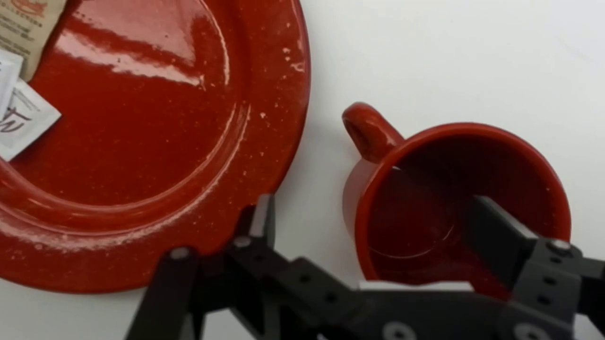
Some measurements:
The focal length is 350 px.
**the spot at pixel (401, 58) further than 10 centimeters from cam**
yes

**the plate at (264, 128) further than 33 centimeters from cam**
no

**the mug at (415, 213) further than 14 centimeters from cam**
yes

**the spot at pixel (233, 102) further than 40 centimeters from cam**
no

